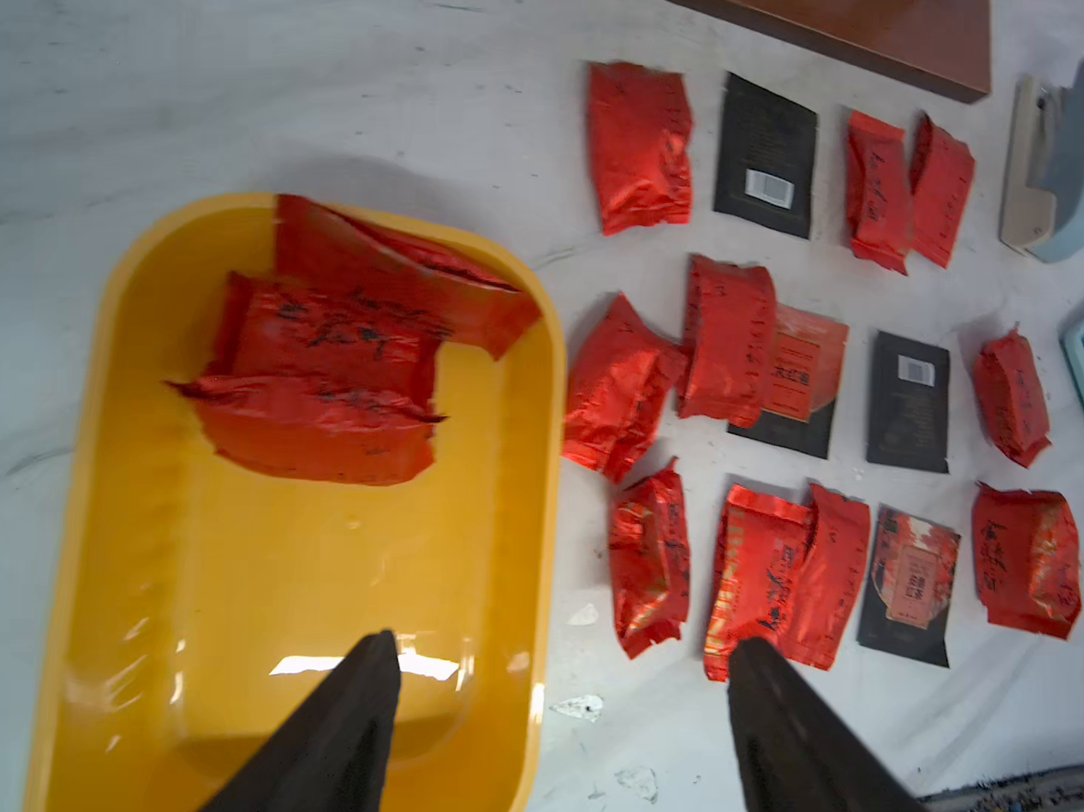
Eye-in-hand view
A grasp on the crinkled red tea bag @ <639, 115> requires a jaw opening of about 5.5 cm.
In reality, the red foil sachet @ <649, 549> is 4.3 cm wide.
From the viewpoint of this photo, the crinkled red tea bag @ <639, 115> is 27.9 cm away.
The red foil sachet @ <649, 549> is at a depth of 26.5 cm.
